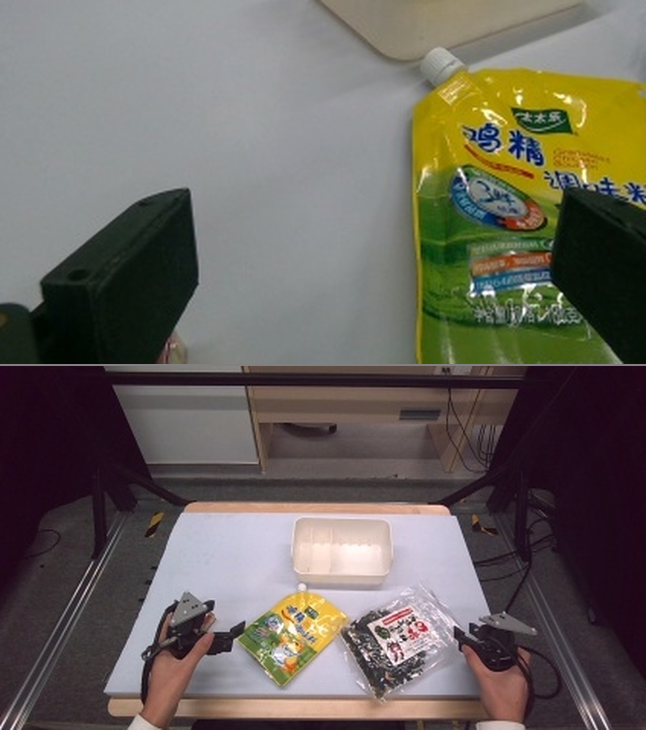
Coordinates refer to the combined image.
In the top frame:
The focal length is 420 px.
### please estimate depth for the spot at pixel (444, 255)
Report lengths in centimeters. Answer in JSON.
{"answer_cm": 15.7}

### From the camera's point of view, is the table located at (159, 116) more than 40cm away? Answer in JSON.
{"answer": false}

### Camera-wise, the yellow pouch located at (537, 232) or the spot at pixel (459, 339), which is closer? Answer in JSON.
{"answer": "spot at pixel (459, 339)"}

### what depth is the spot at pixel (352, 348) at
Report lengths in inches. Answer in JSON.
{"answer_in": 6.1}

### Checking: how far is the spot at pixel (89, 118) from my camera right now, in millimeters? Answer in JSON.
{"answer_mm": 233}

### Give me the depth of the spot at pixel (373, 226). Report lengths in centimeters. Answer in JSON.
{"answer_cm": 19.1}

